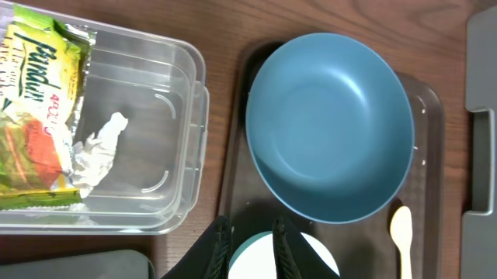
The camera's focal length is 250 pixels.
From fingertips to the dark blue bowl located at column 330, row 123, what's the distance (centimeters)? Digits only.
25
